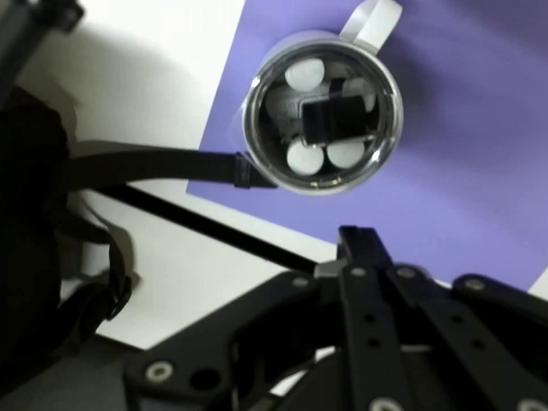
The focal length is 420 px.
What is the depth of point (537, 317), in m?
0.105
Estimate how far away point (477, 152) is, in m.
0.336
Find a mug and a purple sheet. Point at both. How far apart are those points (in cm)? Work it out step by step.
Mug: pixel (346, 50), depth ≈ 21.2 cm
Purple sheet: pixel (518, 72), depth ≈ 30.7 cm
Difference in the image plane ≈ 14.1 cm
Depth difference = 30.7 - 21.2 = 9.5 cm
Distance = sqrt(difference in the image plane^2 + depth difference^2) = sqrt(14.1^2 + 9.5^2) = 17.0 cm
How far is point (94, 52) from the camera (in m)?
0.306
